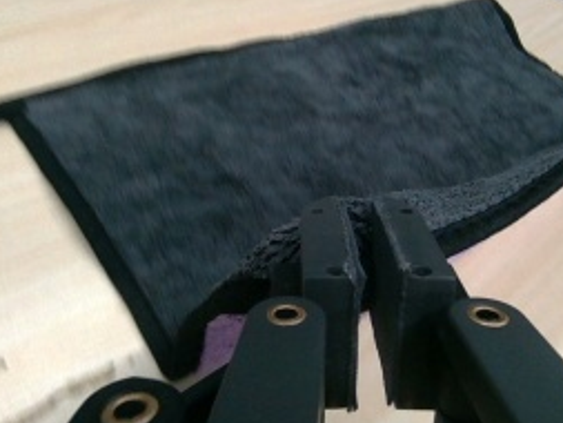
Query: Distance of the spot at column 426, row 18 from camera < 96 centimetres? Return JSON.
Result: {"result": true}
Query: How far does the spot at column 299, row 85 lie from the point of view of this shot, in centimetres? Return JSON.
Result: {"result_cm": 32.0}
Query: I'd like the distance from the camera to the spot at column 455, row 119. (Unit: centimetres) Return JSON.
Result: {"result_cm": 32.6}
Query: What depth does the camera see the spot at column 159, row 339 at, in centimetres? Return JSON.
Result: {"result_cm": 19.3}
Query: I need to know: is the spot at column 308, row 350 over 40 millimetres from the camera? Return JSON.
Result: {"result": true}
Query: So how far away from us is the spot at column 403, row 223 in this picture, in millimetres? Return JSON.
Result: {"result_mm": 96}
